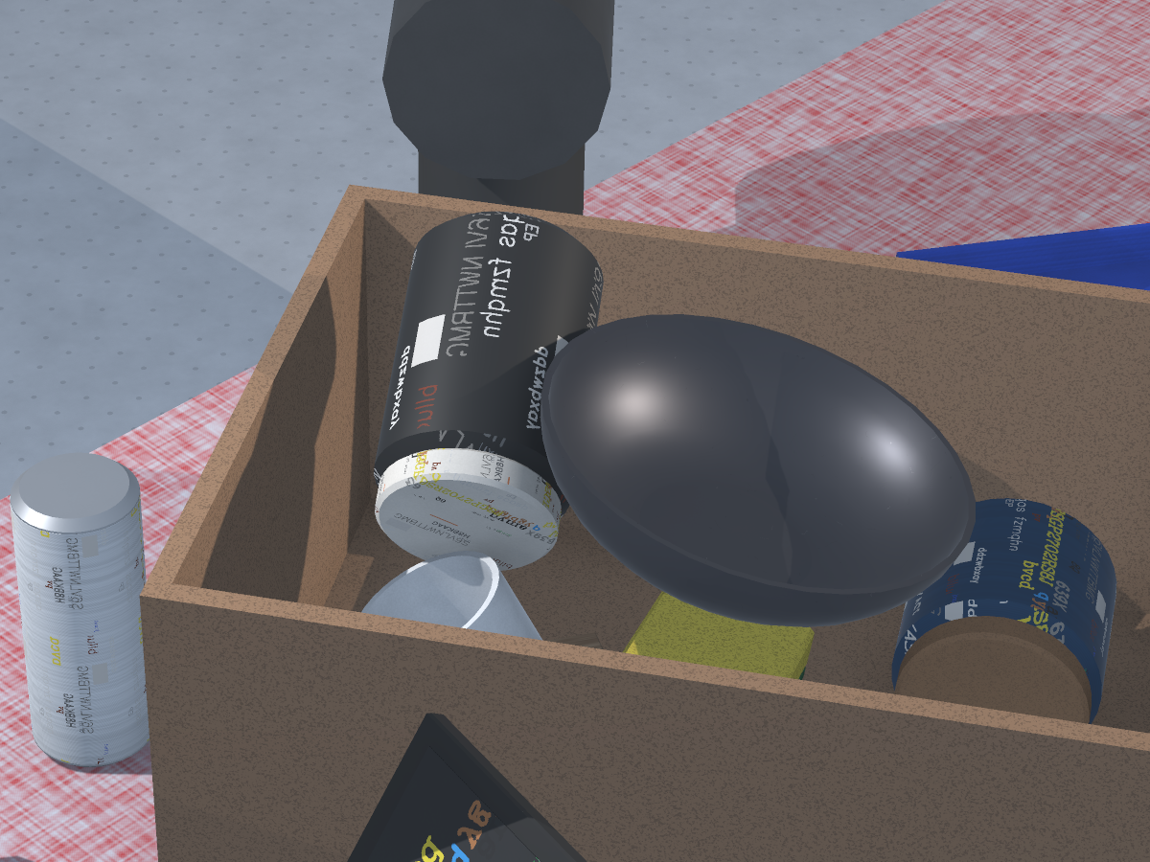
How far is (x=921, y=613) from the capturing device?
1.45 meters

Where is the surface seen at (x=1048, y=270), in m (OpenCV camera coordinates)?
(0.246, -0.083, 1.798)

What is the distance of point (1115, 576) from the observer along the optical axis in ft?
5.13

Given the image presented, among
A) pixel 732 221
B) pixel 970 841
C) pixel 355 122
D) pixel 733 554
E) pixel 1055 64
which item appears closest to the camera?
pixel 970 841

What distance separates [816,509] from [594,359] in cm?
11.2

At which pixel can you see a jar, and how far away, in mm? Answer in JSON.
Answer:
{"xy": [1014, 618], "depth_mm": 1434}

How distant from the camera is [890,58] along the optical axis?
6.496 ft

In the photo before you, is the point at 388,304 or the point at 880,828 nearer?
the point at 880,828

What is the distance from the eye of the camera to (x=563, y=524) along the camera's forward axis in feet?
5.30

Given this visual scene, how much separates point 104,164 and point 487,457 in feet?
6.92

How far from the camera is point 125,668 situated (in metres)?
1.45

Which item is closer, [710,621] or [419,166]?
[710,621]

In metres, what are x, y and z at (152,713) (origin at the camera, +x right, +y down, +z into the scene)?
(-0.163, 0.109, 1.337)

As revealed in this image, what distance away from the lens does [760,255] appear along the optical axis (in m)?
1.50

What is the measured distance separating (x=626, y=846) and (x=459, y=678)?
0.10 meters

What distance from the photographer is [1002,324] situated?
149.8cm

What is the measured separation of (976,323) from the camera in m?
1.50

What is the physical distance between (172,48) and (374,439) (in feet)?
6.76
